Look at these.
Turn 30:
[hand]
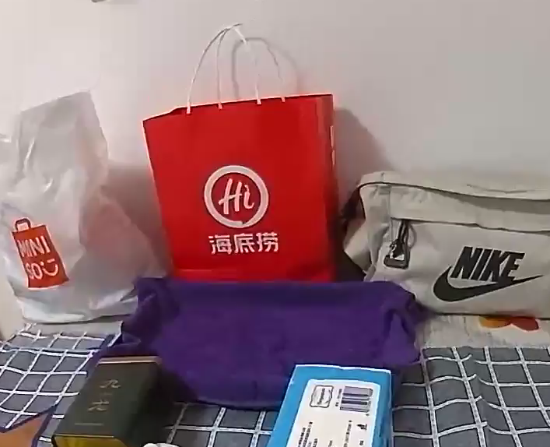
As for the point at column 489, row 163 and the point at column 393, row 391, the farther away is the point at column 489, row 163.
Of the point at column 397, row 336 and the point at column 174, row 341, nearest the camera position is the point at column 397, row 336.
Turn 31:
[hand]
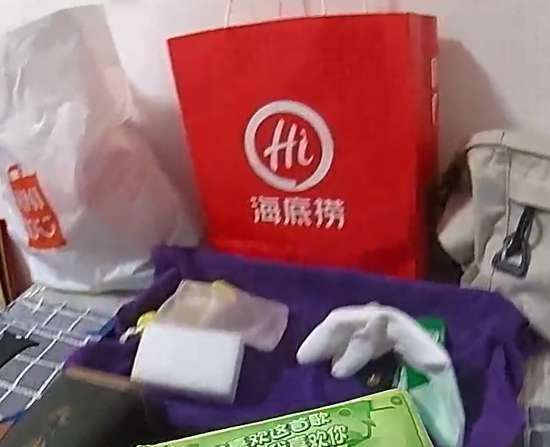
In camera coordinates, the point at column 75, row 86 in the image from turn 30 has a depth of 73.8cm.
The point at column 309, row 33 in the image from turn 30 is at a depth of 65.8cm.
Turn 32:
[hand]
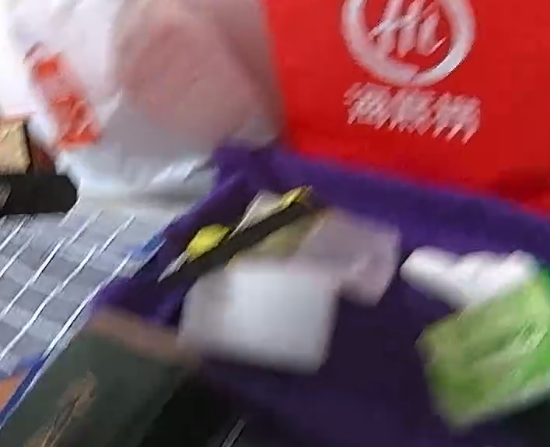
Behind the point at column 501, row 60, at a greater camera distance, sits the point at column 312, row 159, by 12.2cm.
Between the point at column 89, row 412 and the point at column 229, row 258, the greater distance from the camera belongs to the point at column 229, row 258.
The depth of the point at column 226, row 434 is 23.9cm.
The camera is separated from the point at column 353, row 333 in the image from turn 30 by 55.5cm.
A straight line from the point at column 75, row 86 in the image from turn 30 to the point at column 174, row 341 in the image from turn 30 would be 46.3cm long.
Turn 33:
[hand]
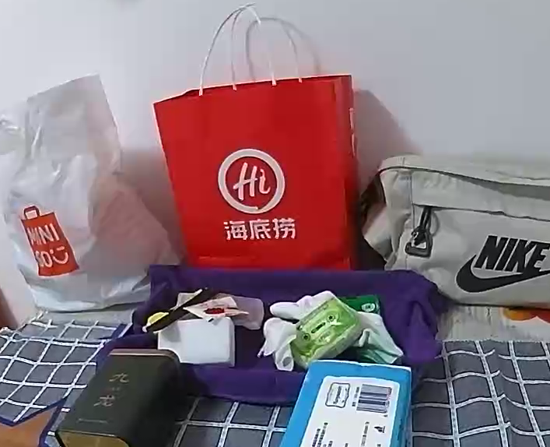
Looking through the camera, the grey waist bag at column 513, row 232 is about 52.1cm away.
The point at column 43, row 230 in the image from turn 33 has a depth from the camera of 59.2cm.
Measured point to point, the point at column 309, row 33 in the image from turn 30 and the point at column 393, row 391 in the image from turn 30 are 49.8cm apart.
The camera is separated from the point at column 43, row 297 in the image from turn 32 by 37.0cm.
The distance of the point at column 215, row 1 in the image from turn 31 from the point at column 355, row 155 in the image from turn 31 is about 27.6cm.
